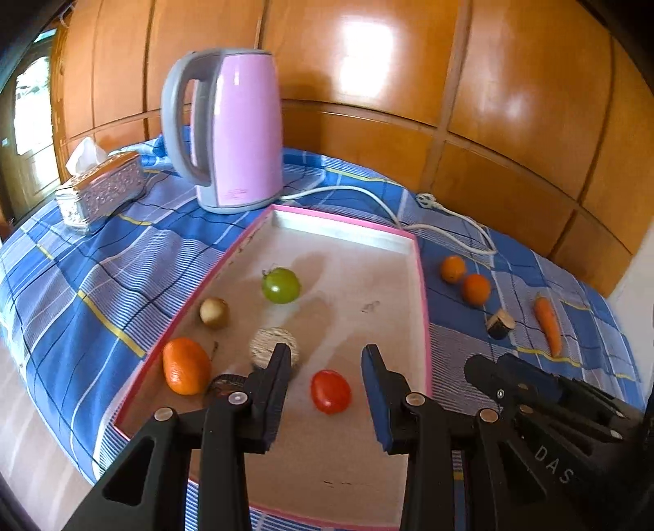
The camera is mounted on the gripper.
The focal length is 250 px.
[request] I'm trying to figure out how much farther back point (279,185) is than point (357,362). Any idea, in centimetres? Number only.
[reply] 17.7
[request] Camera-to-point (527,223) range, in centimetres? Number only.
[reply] 41.7
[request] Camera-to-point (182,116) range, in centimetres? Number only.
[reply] 19.9
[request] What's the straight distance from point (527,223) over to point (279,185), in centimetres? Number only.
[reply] 53.2
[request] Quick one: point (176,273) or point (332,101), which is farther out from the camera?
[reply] point (332,101)
